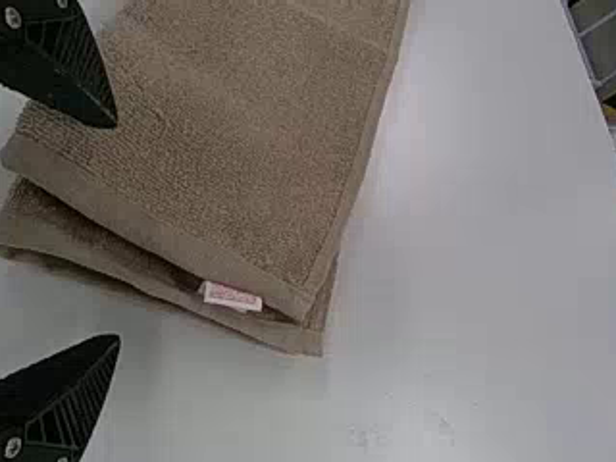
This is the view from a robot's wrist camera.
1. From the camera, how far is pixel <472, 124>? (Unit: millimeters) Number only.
352
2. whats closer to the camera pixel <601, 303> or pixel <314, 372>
pixel <314, 372>
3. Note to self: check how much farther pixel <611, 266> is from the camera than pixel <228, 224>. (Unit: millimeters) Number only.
142
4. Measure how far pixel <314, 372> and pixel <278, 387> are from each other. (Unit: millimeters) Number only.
22
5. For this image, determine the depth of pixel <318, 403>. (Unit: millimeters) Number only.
221
